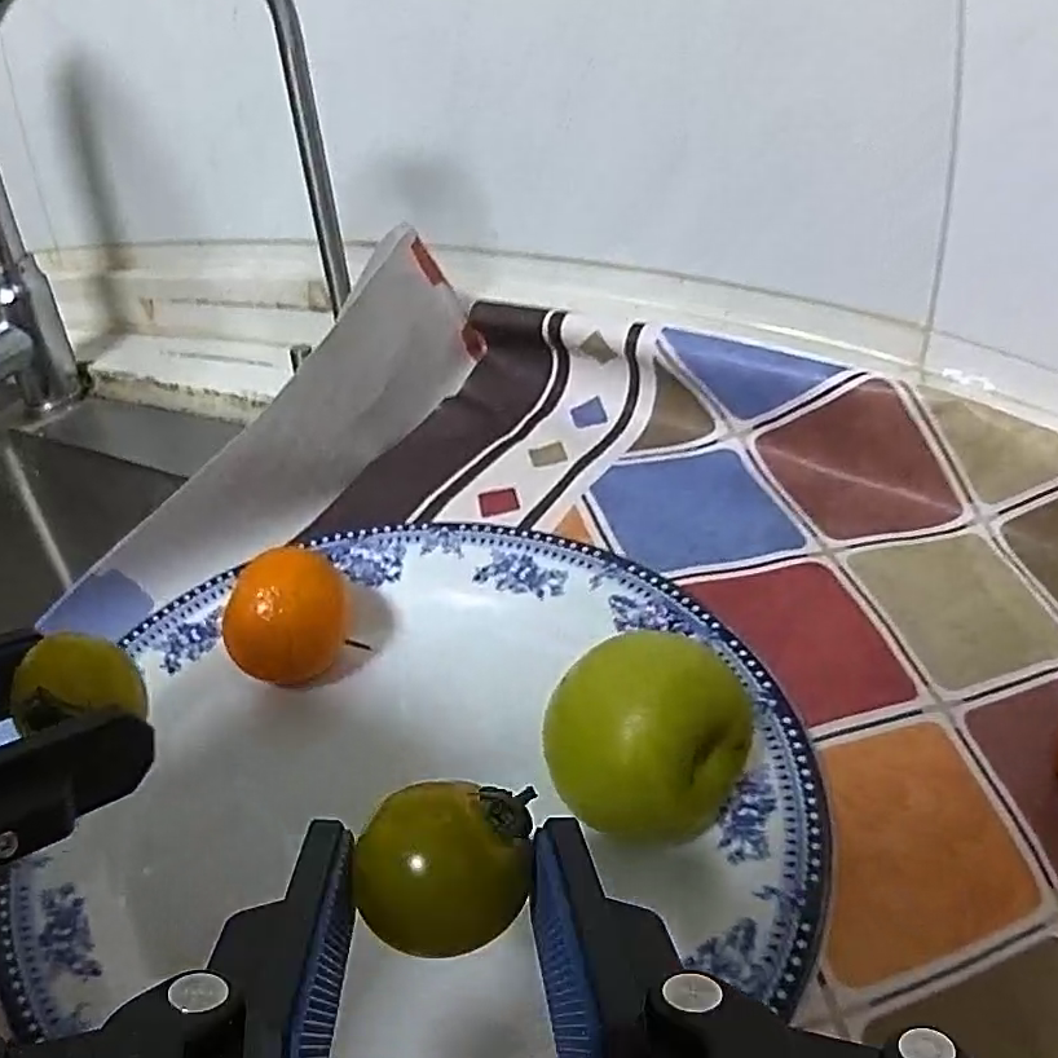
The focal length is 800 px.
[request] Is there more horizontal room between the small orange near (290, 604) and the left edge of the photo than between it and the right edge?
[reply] no
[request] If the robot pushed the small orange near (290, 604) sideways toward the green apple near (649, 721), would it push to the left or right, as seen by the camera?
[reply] right
